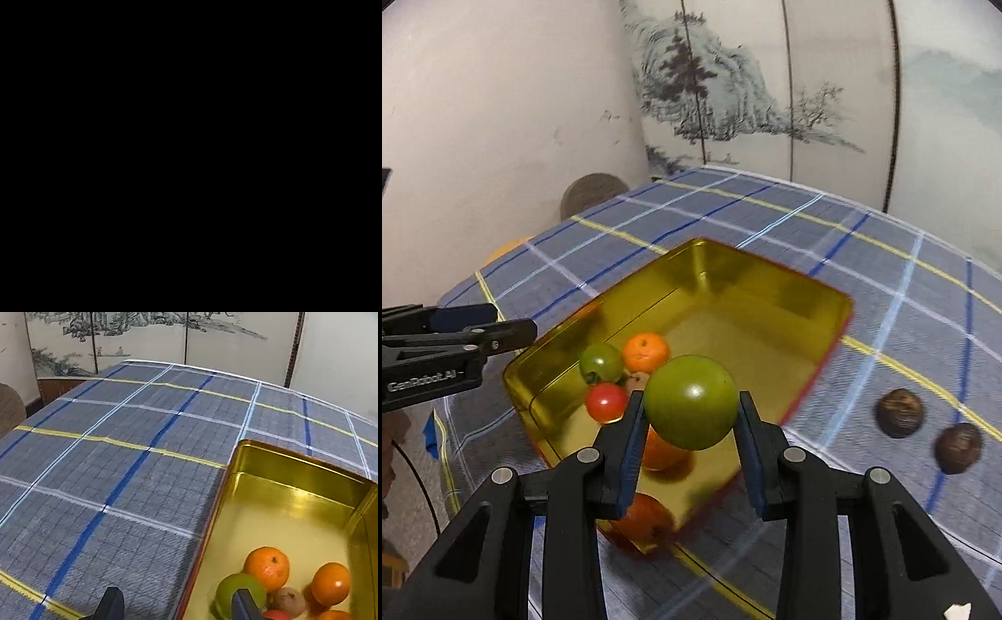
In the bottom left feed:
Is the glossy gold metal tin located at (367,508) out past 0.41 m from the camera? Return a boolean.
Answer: False
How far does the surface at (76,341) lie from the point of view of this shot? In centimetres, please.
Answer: 125.0 cm.
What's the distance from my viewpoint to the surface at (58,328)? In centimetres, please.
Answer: 122.0 cm.
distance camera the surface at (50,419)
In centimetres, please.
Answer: 40.1 cm.
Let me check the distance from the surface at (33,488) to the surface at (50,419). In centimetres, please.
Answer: 17.2 cm.
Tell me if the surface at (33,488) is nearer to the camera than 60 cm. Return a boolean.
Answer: True
